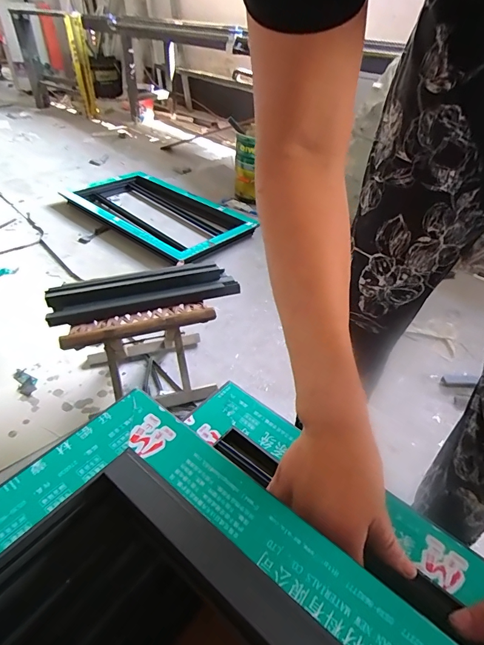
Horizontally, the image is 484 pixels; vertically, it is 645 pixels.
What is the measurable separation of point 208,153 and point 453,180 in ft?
8.165

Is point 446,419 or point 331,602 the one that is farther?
point 446,419

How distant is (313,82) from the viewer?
0.242 metres

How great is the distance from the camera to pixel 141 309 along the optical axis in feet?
2.784

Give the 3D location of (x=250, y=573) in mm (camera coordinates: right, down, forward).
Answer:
(13, 406, 602)

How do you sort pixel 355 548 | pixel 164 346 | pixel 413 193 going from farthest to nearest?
pixel 164 346 → pixel 413 193 → pixel 355 548

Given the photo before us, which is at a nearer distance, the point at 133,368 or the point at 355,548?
the point at 355,548

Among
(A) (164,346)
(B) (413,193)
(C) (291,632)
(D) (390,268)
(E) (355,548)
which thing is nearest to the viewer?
(E) (355,548)

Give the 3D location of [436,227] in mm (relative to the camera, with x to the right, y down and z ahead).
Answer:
(238, -116, 454)

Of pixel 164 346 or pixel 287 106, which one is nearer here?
pixel 287 106

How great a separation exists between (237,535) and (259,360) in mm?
861

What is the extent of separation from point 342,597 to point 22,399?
966 mm

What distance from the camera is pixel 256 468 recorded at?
1.139 ft

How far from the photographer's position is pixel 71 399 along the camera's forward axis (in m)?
0.963

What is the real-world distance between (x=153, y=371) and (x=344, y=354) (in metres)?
0.838

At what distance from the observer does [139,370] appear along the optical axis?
3.479ft

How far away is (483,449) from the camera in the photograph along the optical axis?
51.9 centimetres

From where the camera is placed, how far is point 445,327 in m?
1.280

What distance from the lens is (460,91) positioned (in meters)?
0.379

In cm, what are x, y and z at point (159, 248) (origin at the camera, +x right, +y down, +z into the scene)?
(-33.4, -29.8, 150.2)

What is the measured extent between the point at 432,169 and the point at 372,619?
0.424m

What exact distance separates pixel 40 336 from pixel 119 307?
47.0cm

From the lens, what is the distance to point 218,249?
153.7 centimetres
